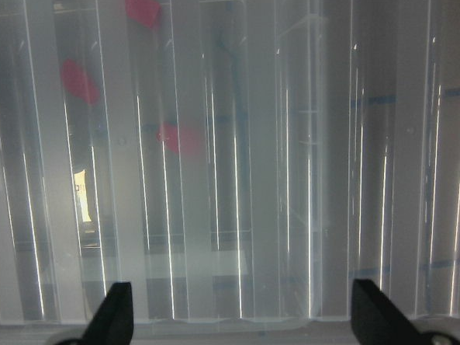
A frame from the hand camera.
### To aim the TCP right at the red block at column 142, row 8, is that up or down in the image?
Up, as the camera sees it.

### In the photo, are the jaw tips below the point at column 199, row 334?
No.

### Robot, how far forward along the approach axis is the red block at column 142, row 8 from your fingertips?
That'd be 6.2 in.

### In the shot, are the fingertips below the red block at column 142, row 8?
Yes.

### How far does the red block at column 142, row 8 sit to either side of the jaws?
Roughly 2.8 in to the left.

